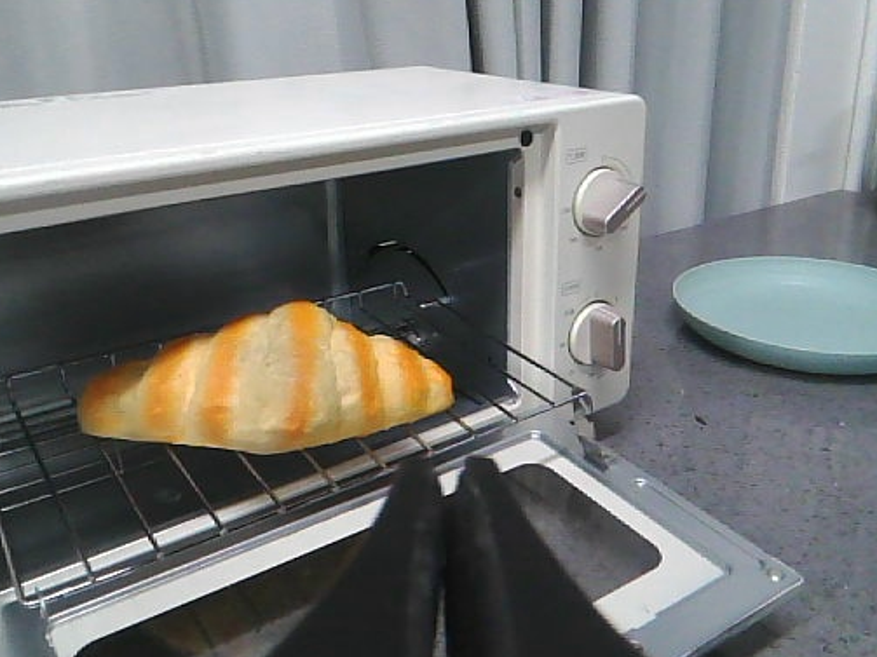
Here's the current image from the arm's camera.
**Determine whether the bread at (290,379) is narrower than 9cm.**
yep

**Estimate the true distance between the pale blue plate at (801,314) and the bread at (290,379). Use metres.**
0.437m

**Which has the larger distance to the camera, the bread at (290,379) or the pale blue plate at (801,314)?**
the pale blue plate

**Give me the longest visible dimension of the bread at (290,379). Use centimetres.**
14.6cm

